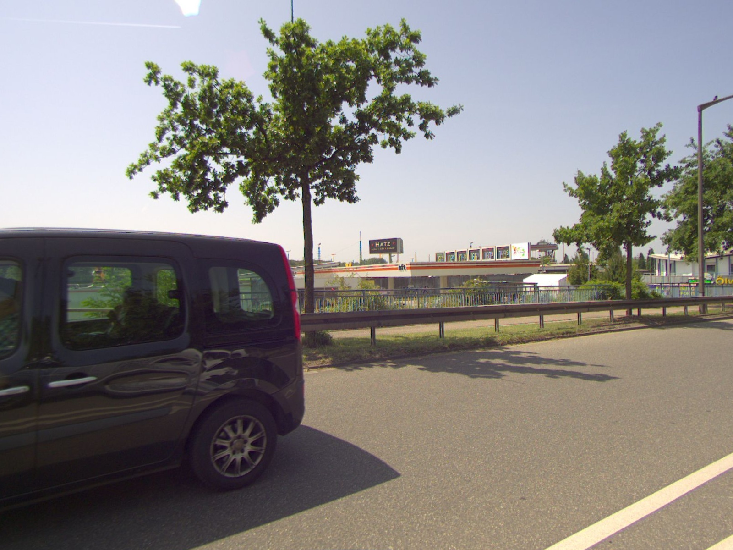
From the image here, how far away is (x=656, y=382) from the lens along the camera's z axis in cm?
667

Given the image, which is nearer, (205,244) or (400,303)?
(205,244)

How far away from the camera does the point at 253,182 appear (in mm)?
10475

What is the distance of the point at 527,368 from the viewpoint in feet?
24.4

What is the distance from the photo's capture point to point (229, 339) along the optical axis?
10.5 ft

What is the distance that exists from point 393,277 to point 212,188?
19.6 ft

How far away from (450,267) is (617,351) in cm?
1806

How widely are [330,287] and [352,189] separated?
20.3 ft

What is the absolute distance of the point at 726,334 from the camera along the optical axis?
41.4ft

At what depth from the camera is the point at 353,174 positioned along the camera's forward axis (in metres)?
9.86

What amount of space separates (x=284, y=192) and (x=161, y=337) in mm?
8316

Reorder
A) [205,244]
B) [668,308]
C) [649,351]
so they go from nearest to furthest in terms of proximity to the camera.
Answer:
1. [205,244]
2. [649,351]
3. [668,308]

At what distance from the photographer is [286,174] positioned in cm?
876

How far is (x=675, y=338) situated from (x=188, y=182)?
1208cm

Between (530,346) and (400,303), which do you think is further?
(530,346)

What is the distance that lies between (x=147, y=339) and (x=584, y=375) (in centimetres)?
631

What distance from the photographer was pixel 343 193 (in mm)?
9665

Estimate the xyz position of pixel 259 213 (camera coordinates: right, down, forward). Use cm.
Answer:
(-260, -143, 1083)

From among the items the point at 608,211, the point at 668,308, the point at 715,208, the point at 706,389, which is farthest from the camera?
the point at 715,208

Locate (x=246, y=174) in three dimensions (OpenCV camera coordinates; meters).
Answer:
(-2.64, -2.10, 9.78)

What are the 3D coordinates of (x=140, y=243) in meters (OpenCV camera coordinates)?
(-1.74, -0.23, 3.41)

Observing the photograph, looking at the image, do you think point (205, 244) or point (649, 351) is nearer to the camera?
point (205, 244)

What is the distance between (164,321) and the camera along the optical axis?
350 cm
